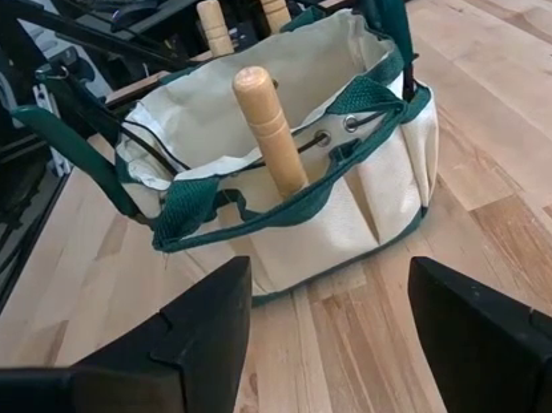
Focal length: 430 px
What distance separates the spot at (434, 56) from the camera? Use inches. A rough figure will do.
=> About 20 inches from the camera.
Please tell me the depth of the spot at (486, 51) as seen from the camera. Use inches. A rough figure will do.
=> It's roughly 19 inches from the lens.
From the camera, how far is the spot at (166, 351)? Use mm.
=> The depth is 62 millimetres.
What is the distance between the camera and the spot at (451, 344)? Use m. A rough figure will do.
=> It's 0.08 metres away.
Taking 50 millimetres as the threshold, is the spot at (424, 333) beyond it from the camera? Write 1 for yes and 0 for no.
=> 1
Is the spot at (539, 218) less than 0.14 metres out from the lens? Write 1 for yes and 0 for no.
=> 0
